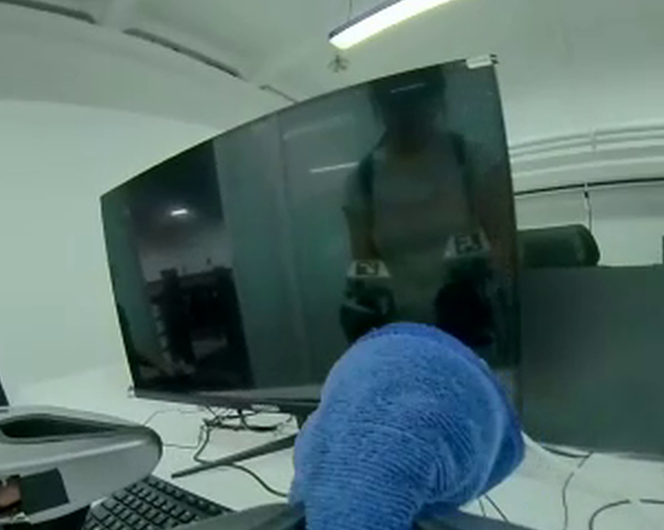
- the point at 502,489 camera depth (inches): 12
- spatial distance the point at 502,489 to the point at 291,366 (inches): 12
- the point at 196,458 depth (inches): 18
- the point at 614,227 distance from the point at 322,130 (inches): 136
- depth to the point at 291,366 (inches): 15
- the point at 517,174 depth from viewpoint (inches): 112
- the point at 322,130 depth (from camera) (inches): 14
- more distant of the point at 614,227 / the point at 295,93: point at 295,93
